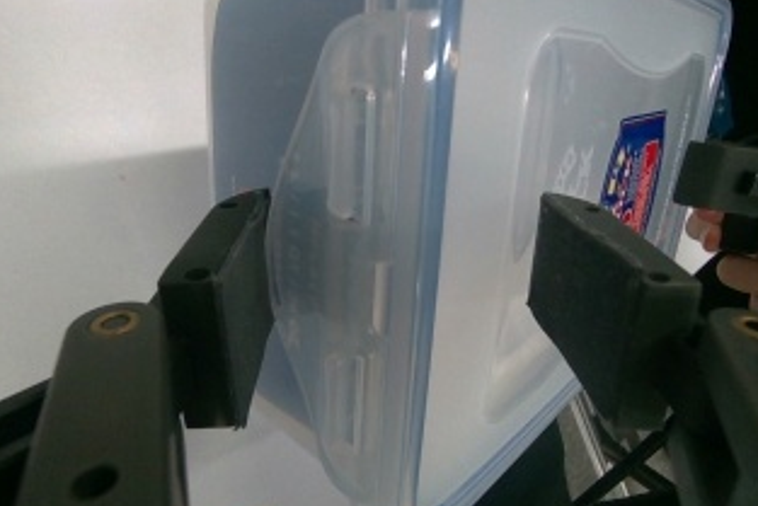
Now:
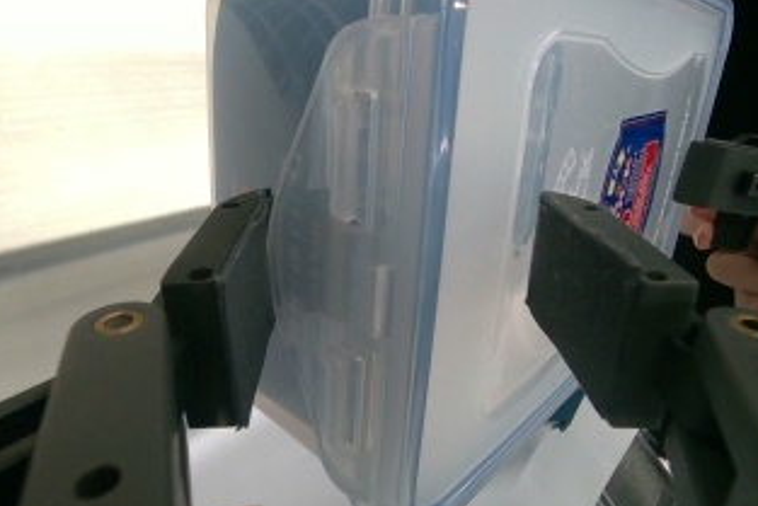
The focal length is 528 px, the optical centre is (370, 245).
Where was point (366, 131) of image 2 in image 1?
moved
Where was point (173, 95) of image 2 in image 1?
out of view
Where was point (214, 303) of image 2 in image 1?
on the gripper
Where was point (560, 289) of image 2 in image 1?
on the gripper
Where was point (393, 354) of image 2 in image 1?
moved
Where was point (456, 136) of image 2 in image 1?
moved
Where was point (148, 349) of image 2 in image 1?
on the gripper
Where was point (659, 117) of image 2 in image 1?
moved
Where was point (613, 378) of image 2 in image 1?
on the gripper
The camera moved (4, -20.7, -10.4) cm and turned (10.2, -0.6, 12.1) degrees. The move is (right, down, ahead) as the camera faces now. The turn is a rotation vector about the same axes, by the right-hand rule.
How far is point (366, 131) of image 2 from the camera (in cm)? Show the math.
Same point in image 1: it moved, so can't triangulate
Estimated depth: about 9.5 cm
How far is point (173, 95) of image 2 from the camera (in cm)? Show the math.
Same point in image 1: out of view, so can't triangulate
Estimated depth: about 44.9 cm
